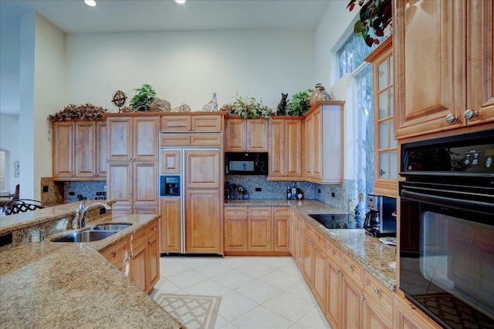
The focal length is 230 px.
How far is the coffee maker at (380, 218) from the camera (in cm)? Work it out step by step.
Edge pixels: (380, 195), (380, 237)
Physical size: about 35.4 cm
Apparent size = 237 - 195 = 42 px
Distance = focal length * physical size / apparent size = 230 * 35.4 / 42 = 193.9 cm
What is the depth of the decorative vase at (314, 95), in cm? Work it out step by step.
Edge pixels: (319, 82), (310, 106)
Physical size: about 38.6 cm
Apparent size = sqrt((319 - 310)^2 + (106 - 82)^2) = 26 px
Distance = focal length * physical size / apparent size = 230 * 38.6 / 26 = 341.5 cm
